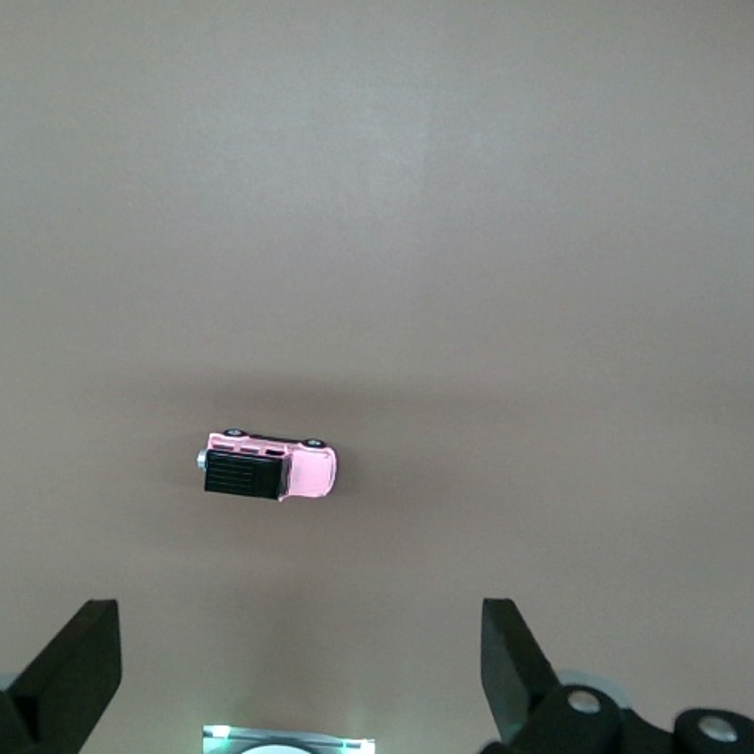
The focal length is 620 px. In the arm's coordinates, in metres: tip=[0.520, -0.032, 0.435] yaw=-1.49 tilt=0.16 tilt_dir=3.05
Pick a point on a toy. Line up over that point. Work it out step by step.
Toy: pixel (270, 470)
Where the gripper would land: (342, 333)
Offset right in the image ≈ -0.067 m
Offset up in the image ≈ -0.118 m
Image right, in the arm's axes = (cos(yaw), sin(yaw)) = (cos(-1.49), sin(-1.49)) = (0.081, -0.997)
Image up, in the arm's axes = (-sin(yaw), cos(yaw)) = (0.997, 0.081)
Move = offset right × image right + offset up × image up = -0.067 × (0.081, -0.997) + (-0.118) × (0.997, 0.081) = (-0.123, 0.057) m
Goal = tip + move = (0.520, -0.032) + (-0.123, 0.057) = (0.397, 0.025) m
Distance to move = √((-0.123)² + 0.057²) = 0.136 m
Already lined up (within 0.02 m)? 0.136 ≥ 0.02, so no
